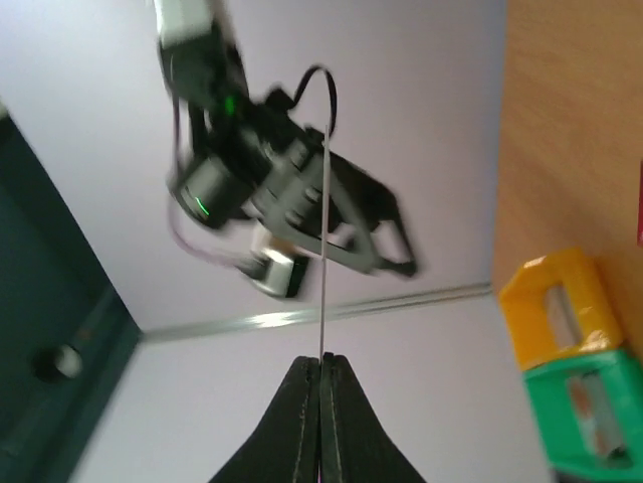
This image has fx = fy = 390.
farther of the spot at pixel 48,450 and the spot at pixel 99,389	the spot at pixel 99,389
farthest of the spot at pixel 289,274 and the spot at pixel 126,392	the spot at pixel 126,392
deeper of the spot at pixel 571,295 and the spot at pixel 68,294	the spot at pixel 68,294
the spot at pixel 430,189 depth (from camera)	81.9 centimetres
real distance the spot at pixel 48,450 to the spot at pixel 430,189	240.1 centimetres
